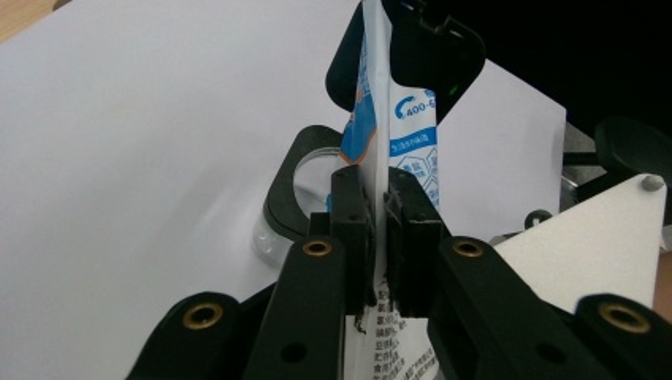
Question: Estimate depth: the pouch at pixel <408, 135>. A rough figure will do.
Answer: The depth is 13 centimeters.

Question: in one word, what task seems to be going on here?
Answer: grasping

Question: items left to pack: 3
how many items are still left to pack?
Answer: there are 3 items left to pack.

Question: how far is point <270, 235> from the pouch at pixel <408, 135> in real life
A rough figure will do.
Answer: I'd say 15 centimeters.

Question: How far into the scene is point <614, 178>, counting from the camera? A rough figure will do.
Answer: Point <614, 178> sits about 38 centimeters away.

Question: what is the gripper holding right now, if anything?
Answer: a white and blue printed packet

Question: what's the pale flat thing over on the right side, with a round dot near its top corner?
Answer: a plain white panel

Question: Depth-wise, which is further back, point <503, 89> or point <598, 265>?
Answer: Point <503, 89>, by depth.

